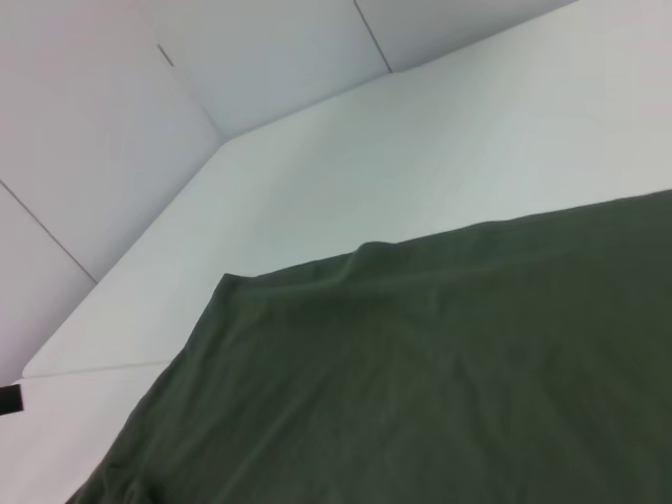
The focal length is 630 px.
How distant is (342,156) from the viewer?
2.885 feet

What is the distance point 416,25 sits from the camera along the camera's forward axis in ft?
3.163

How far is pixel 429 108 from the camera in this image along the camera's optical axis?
0.845m

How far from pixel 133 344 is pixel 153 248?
29.7 centimetres

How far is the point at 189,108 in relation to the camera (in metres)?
1.226

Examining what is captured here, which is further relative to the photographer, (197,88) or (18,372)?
(197,88)

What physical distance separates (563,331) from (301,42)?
800 mm

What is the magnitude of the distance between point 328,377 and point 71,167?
2.410ft

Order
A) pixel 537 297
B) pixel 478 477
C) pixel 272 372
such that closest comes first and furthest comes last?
pixel 478 477 < pixel 537 297 < pixel 272 372

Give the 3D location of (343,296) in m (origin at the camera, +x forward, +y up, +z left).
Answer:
(0.571, -0.037, -0.002)

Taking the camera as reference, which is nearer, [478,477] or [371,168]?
[478,477]

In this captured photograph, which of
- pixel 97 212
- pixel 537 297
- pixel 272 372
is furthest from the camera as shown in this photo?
pixel 97 212

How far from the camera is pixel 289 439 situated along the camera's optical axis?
460 millimetres

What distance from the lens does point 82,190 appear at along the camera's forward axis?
3.447 feet

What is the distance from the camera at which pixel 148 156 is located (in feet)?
3.781

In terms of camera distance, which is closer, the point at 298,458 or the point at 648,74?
the point at 298,458

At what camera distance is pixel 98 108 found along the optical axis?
108.4cm

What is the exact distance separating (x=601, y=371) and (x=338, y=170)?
1.771 feet

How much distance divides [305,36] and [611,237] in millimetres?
745

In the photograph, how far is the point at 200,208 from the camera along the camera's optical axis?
41.69 inches

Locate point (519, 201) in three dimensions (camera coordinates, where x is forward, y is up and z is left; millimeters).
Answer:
(549, 47, -153)

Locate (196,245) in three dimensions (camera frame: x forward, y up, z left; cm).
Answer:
(92.2, 1.6, 21.0)

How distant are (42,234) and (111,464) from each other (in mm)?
554
